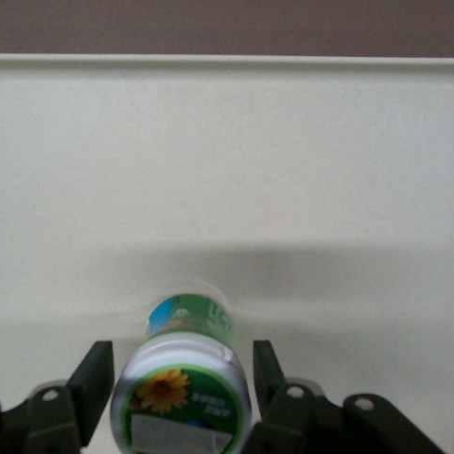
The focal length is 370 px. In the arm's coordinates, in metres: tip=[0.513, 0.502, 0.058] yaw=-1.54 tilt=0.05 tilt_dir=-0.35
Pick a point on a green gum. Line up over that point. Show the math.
Green gum: at (181, 379)
Spot straight below the gripper: (183, 352)
Gap right in the image ≈ 0.000 m
Gap up in the image ≈ -0.001 m
Image right, in the arm's axes = (cos(yaw), sin(yaw)) = (cos(-1.54), sin(-1.54)) = (0.031, -1.000)
Image up, in the arm's axes = (-sin(yaw), cos(yaw)) = (1.000, 0.031)
Move = gap right × image right + gap up × image up = 0.000 × (0.031, -1.000) + (-0.001) × (1.000, 0.031) = (-0.001, 0.000) m
New position = tip + move = (0.513, 0.502) + (-0.001, 0.000) = (0.512, 0.502) m
Distance to move = √((-0.001)² + 0.000²) = 0.001 m
Lined up already (within 0.02 m)? 0.001 < 0.02, so yes
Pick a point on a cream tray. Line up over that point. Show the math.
Cream tray: at (42, 189)
Spot straight below the gripper: (183, 352)
Gap right in the image ≈ -0.084 m
Gap up in the image ≈ 0.073 m
Image right, in the arm's axes = (cos(yaw), sin(yaw)) = (cos(-1.54), sin(-1.54)) = (0.031, -1.000)
Image up, in the arm's axes = (-sin(yaw), cos(yaw)) = (1.000, 0.031)
Move = gap right × image right + gap up × image up = -0.084 × (0.031, -1.000) + 0.073 × (1.000, 0.031) = (0.070, 0.086) m
New position = tip + move = (0.513, 0.502) + (0.070, 0.086) = (0.583, 0.588) m
Distance to move = √(0.070² + 0.086²) = 0.111 m
Lined up already (within 0.02 m)? 0.111 ≥ 0.02, so no
